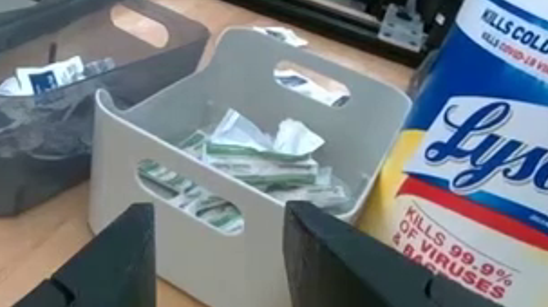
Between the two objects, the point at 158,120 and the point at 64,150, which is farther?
the point at 158,120

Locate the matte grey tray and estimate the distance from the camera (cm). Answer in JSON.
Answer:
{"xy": [239, 190], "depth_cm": 25.9}

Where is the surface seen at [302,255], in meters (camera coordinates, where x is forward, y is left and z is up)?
(0.098, -0.004, -0.016)

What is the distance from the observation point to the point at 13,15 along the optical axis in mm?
373

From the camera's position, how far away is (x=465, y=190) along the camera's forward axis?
9.49 inches

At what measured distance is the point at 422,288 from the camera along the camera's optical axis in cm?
7.7

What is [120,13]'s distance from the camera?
1.448 feet

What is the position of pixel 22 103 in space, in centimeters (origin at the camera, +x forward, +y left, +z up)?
(26.2, 12.0, 2.3)

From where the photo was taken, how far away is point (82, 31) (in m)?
0.43

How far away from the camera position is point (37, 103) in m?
0.27

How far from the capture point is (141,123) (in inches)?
13.27

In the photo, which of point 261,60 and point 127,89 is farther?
point 261,60

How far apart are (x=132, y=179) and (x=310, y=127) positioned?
17.8cm

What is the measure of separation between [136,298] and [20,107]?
21.6 cm

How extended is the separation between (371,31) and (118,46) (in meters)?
0.41

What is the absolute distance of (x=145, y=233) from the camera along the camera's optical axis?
9.0 cm

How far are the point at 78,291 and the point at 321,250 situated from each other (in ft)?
0.12
